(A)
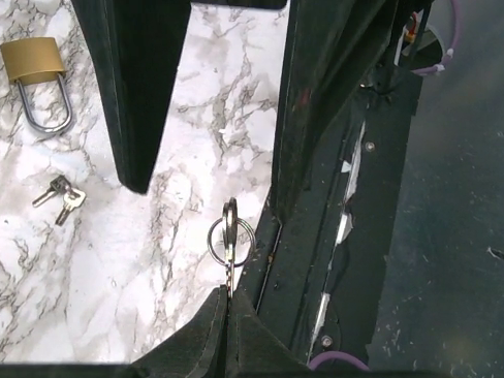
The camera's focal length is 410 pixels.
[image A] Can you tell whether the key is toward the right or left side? Left
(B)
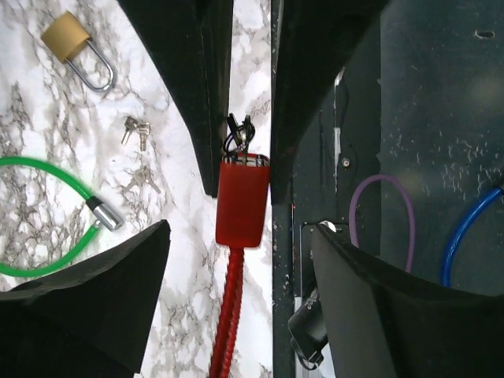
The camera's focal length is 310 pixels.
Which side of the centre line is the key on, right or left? Left
